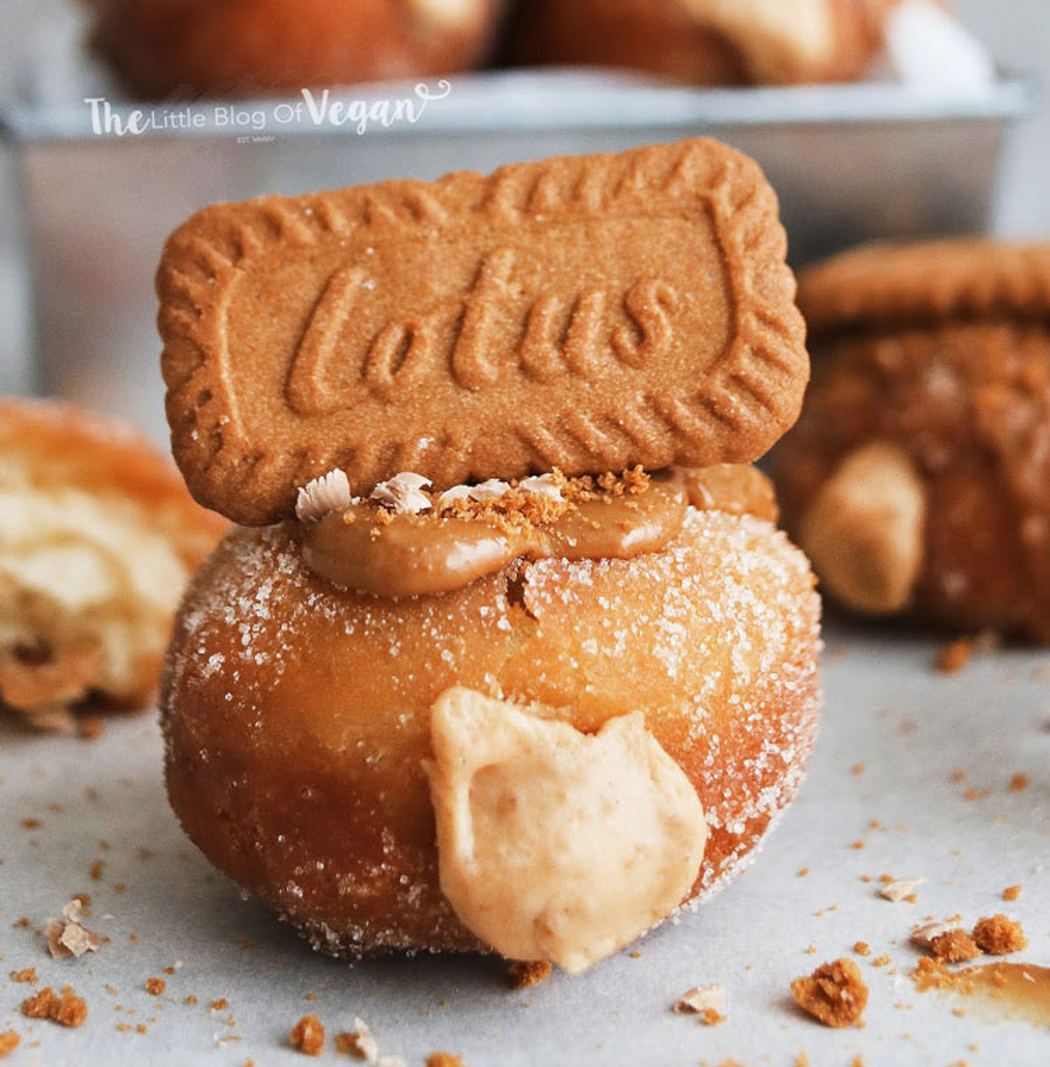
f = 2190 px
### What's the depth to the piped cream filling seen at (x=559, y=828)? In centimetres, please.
20 centimetres

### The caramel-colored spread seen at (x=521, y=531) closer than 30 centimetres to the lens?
yes

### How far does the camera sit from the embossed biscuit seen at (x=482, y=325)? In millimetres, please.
217 millimetres

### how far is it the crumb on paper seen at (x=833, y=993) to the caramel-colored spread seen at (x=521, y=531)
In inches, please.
2 inches

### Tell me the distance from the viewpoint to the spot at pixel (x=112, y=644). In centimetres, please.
28 centimetres

